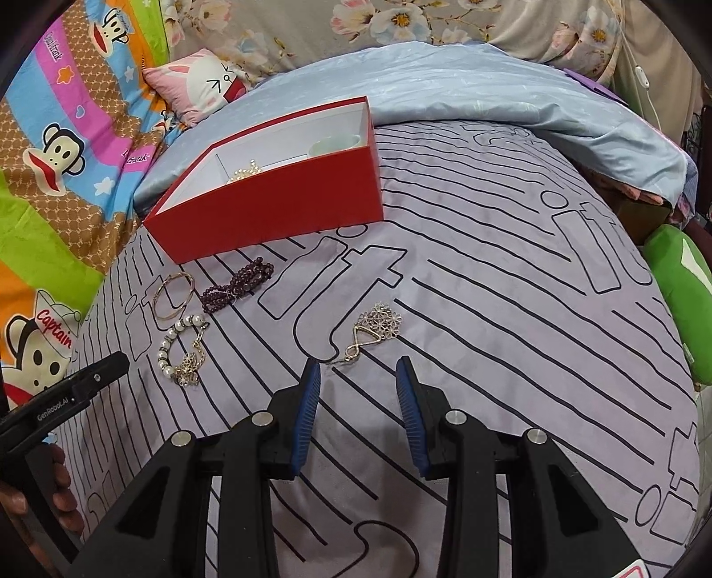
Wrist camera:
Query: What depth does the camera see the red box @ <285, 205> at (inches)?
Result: The red box @ <285, 205> is at a depth of 8.0 inches.
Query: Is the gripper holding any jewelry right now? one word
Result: No
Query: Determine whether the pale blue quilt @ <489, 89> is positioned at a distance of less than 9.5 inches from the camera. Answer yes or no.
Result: No.
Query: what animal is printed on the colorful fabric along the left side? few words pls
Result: cartoon monkey
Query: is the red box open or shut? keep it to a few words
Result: open, no lid on
